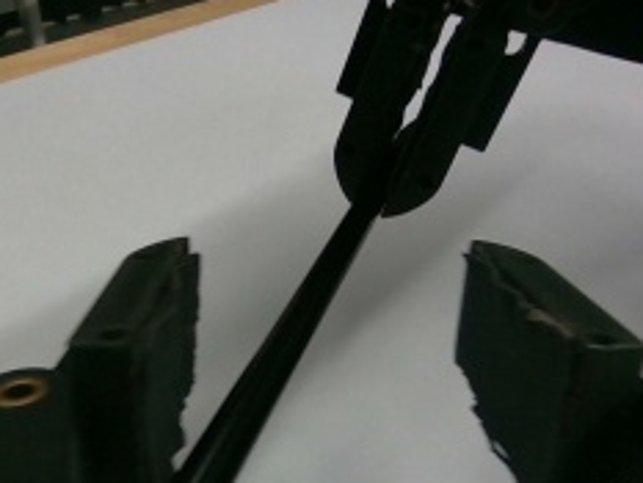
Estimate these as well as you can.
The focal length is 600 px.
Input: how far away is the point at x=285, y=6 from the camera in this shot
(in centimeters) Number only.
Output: 59.0
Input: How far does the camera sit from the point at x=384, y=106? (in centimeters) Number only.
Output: 12.3
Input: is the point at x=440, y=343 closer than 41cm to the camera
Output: yes
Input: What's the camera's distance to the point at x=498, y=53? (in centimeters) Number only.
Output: 11.9
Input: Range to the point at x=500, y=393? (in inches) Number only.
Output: 3.6
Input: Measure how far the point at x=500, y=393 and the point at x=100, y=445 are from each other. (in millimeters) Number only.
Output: 58
